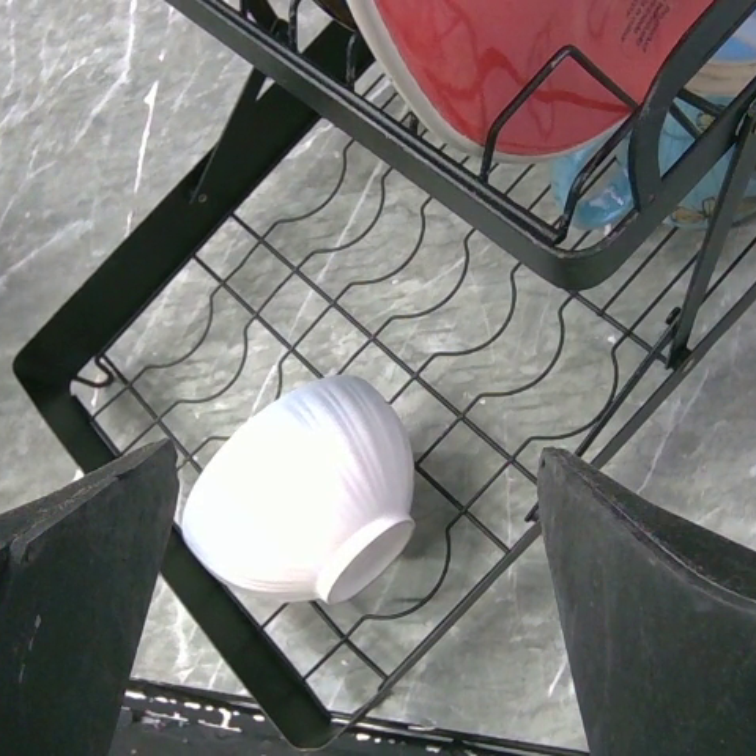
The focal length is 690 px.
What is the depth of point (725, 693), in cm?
6.7
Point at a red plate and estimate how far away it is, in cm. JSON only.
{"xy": [462, 51], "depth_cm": 12.1}
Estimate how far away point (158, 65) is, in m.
0.54
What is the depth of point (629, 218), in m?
0.14
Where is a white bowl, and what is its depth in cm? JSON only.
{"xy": [295, 515], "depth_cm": 28.8}
